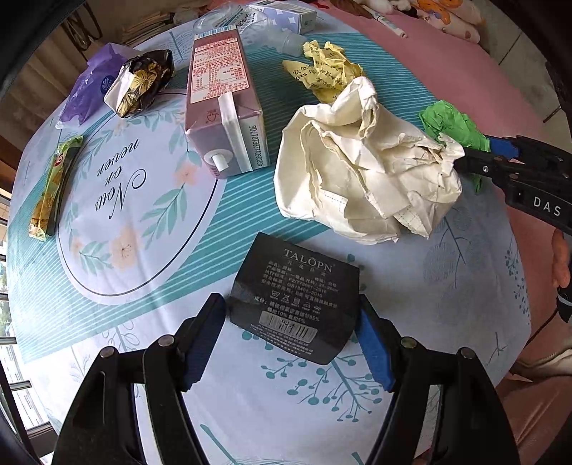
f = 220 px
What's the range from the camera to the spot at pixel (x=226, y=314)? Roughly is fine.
12 cm
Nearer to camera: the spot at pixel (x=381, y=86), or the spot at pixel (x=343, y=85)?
the spot at pixel (x=343, y=85)
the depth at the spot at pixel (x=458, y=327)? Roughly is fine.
12 cm
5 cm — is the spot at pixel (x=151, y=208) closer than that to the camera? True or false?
false
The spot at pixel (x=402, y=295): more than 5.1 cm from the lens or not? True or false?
true
